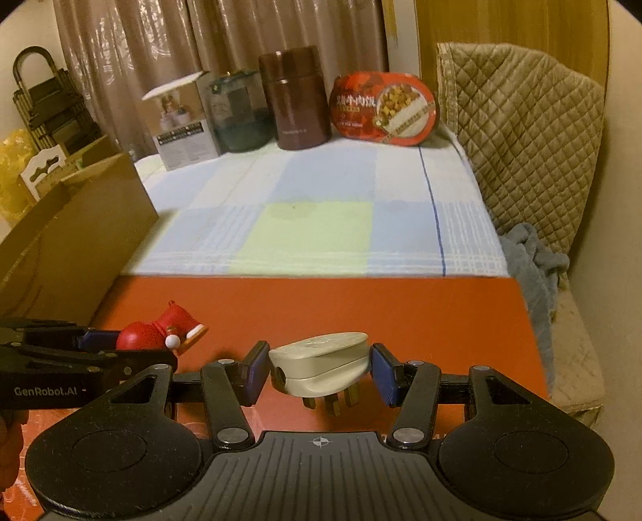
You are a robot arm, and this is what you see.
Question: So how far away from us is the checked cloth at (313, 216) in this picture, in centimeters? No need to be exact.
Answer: about 37 centimeters

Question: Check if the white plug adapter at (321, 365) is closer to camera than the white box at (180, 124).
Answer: yes

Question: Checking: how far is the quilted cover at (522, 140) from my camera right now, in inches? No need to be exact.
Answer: about 19 inches

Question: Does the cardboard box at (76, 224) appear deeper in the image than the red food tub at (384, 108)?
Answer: no

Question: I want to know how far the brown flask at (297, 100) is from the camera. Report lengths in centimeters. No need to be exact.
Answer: about 46 centimeters

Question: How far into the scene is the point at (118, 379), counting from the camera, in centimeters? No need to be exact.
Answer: about 13 centimeters

